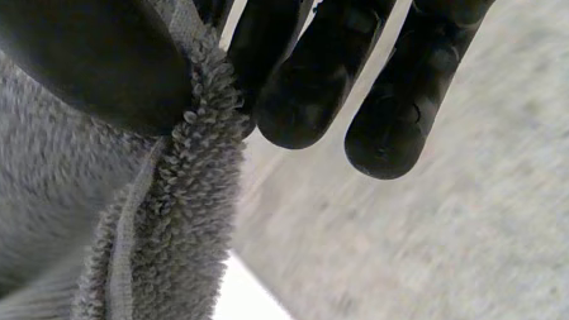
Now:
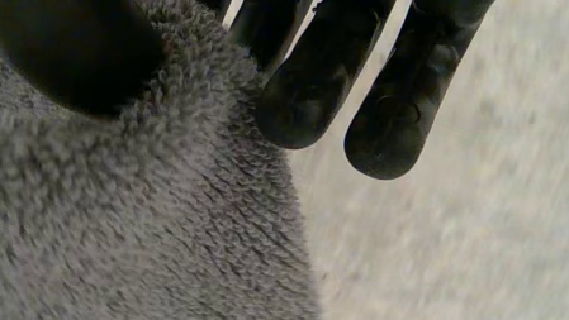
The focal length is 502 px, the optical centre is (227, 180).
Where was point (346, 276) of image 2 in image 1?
[344, 211]
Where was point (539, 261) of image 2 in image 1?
[514, 257]
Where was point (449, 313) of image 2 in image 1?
[418, 272]
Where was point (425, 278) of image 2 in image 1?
[410, 237]
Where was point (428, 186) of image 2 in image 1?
[448, 160]
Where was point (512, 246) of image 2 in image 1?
[497, 236]
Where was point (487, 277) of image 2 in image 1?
[463, 255]
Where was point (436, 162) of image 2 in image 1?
[464, 141]
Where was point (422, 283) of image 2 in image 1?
[406, 240]
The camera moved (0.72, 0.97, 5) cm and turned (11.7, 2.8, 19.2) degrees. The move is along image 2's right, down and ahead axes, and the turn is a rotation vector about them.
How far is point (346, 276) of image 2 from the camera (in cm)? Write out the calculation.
In image 1: (344, 211)
Lens distortion: small
With the camera's turn undone = (344, 211) rotated by (-11.7, -2.8, -19.2) degrees = (342, 276)
Parallax in x = 342 − 346 = -4 px, too small to triangulate
Depth by eye ≈ 61.0 cm
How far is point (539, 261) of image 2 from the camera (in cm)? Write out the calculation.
In image 1: (514, 257)
Lens distortion: small
With the camera's turn undone = (514, 257) rotated by (-11.7, -2.8, -19.2) degrees = (518, 263)
Parallax in x = 518 − 539 = -21 px
Pixels from centre = 518 − 227 = 291 px
Depth = (focal length × move right − pixels from centre × move ahead) ÷ parallax = (502 × 0.72 − 291 × 5) ÷ (-21) = (361.44 − 1455) ÷ (-21) = -1093.56 ÷ (-21) = 52.1 cm
